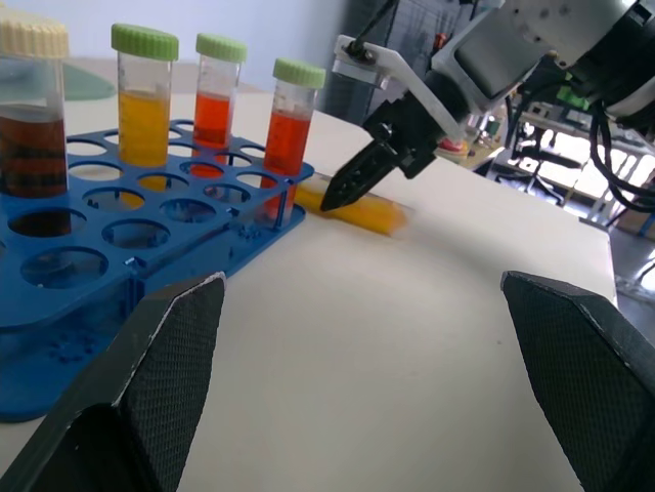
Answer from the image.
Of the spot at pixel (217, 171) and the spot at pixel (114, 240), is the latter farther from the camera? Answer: No
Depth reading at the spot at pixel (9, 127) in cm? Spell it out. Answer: Seventeen centimetres
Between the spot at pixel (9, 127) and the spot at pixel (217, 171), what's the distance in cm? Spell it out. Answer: Thirteen centimetres
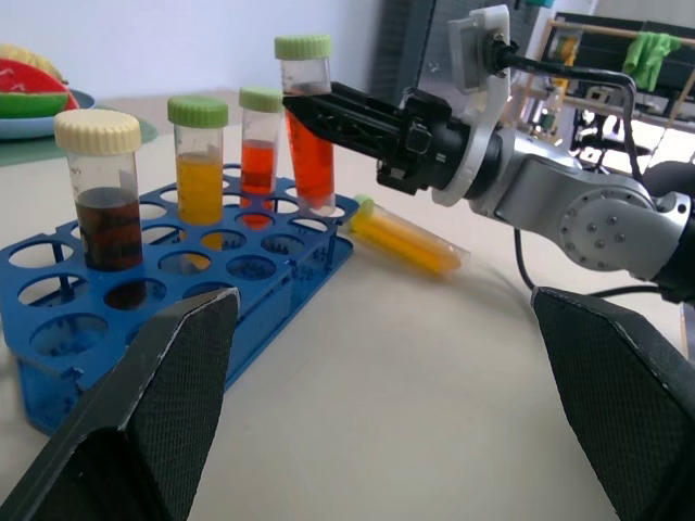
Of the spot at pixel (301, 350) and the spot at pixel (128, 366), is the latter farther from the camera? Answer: No
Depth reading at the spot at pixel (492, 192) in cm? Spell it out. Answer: Twenty-nine centimetres
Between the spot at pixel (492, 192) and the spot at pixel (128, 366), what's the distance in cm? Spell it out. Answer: Twenty-six centimetres
